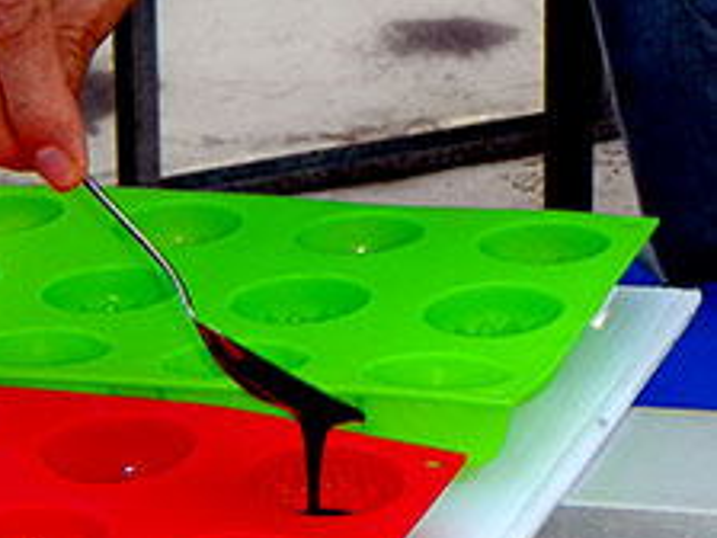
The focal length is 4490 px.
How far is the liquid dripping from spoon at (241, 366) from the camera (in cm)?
125.8
